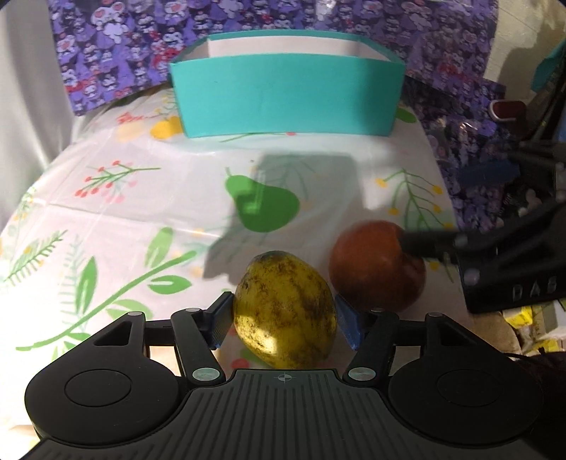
deeper of point (x=282, y=256) and point (x=420, y=147)	Point (x=420, y=147).
distance the yellow fruit at (x=285, y=311) to the tablecloth at (x=124, y=212)	22.1 centimeters.
nearer item, point (x=222, y=267) vs the tablecloth at (x=124, y=212)	Point (x=222, y=267).
the teal box at (x=287, y=103) vs the yellow fruit at (x=285, y=311) nearer	The yellow fruit.
point (x=380, y=303) z-depth	15.3 centimeters.
point (x=365, y=82) observed depth	27.3 centimeters.
